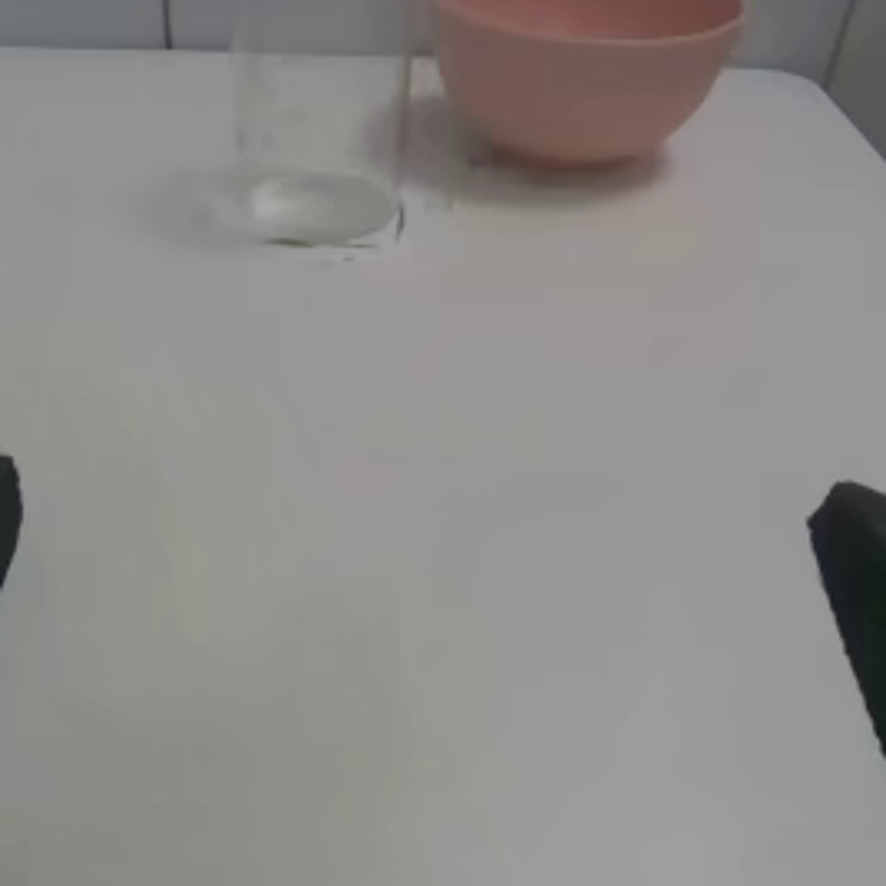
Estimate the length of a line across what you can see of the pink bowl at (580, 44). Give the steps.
Physical size ≈ 12.9 cm
Edge pixels: (438, 57), (728, 57)
Size in pixels = 728 − 438 = 290 px
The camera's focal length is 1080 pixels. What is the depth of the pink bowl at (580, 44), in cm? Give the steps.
Distance from the camera = focal length × physical size ÷ size in pixels = 1080 × 12.9 ÷ 290 = 48.0 cm
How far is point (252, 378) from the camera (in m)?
0.387
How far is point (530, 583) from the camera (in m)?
0.312
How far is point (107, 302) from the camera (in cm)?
42.5
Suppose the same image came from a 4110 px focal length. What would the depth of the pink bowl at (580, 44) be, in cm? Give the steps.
Distance from the camera = focal length × physical size ÷ size in pixels = 4110 × 12.9 ÷ 290 = 182.8 cm
